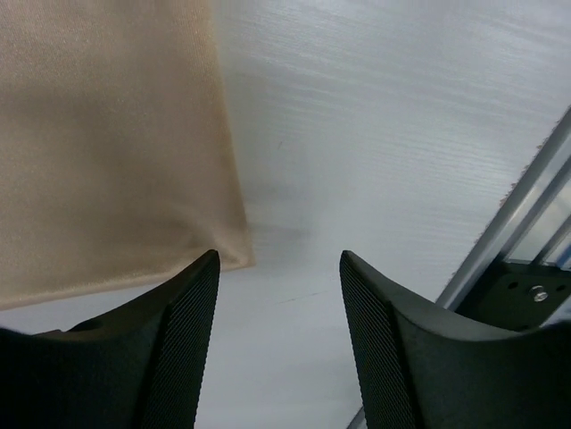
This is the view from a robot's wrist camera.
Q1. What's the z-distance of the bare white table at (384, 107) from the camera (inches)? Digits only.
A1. 5.6

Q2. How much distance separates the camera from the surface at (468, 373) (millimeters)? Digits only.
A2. 50

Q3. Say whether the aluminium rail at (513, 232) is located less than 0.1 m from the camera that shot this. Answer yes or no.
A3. no

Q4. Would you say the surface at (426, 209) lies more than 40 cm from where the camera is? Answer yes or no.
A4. no

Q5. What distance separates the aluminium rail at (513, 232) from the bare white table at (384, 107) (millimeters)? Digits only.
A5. 120

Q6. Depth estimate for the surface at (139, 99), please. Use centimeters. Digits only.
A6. 12.5

